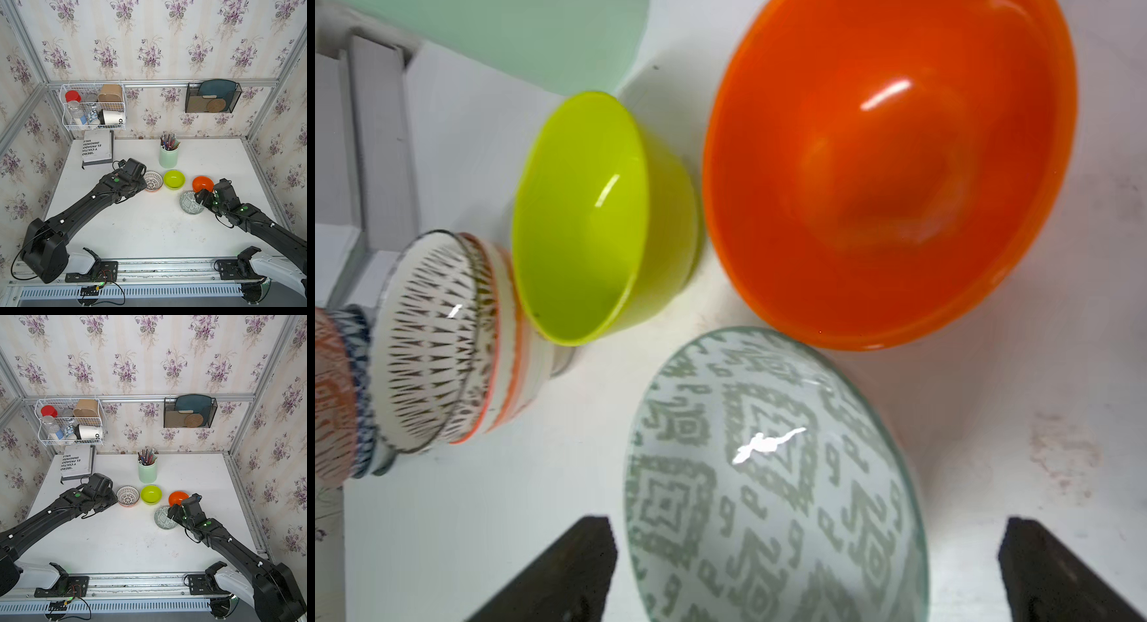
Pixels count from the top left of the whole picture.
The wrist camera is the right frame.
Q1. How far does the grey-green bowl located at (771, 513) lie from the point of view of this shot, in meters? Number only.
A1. 0.193

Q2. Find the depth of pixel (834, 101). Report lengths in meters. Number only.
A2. 0.156

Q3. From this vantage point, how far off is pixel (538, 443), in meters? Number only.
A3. 0.335

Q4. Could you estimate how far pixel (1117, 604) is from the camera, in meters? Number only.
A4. 0.063

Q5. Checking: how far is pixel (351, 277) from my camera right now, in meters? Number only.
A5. 0.501

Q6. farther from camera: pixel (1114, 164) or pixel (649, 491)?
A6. pixel (649, 491)

